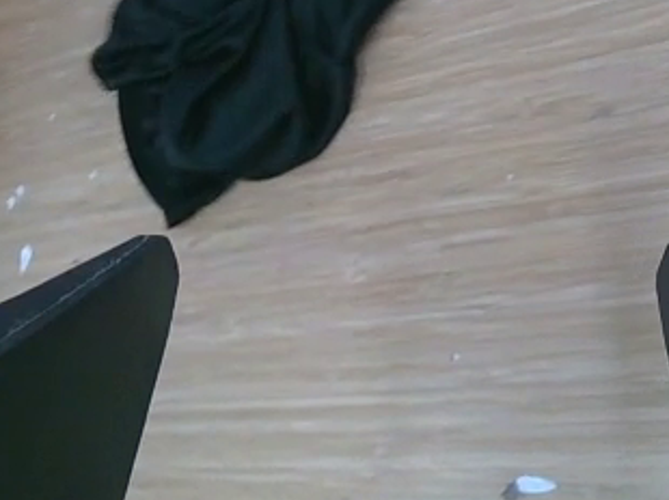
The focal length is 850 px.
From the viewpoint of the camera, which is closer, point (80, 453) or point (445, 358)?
point (80, 453)

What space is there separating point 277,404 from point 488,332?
11.6 centimetres

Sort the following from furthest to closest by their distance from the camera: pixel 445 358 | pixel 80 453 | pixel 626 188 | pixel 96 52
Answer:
pixel 96 52 > pixel 445 358 > pixel 626 188 > pixel 80 453

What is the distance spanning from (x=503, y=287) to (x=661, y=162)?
0.085 meters

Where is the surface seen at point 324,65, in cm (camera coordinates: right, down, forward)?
(-0.4, -9.1, 41.2)

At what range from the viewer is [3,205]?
1.835 ft

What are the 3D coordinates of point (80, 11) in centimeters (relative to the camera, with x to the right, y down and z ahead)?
(-16.0, -15.2, 54.2)

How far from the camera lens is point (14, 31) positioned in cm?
57.8

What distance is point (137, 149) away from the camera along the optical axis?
487mm

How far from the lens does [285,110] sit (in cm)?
41.1

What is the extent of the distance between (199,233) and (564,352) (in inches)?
8.27

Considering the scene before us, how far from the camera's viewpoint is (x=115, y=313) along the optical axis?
130 mm

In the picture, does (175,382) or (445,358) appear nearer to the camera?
(445,358)

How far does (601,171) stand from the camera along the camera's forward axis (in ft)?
1.126

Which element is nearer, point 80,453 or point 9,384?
point 9,384

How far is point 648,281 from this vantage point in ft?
1.077

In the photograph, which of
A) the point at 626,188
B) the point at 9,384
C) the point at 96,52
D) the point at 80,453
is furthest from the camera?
the point at 96,52

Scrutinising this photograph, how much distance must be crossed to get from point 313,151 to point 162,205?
0.100m

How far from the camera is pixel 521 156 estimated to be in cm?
36.4

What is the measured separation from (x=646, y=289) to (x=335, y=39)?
0.189 m

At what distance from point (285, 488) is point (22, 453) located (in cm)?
32.3

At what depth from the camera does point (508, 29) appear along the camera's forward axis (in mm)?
374

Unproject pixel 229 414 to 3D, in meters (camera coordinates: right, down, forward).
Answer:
(-0.051, 0.081, 0.438)
